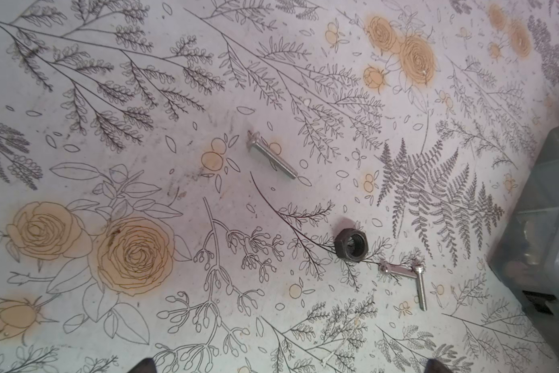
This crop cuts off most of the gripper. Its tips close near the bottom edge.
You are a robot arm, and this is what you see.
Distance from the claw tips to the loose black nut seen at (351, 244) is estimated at 0.11 m.
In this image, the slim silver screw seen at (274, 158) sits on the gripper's left.
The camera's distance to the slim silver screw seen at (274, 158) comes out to 0.18 m.
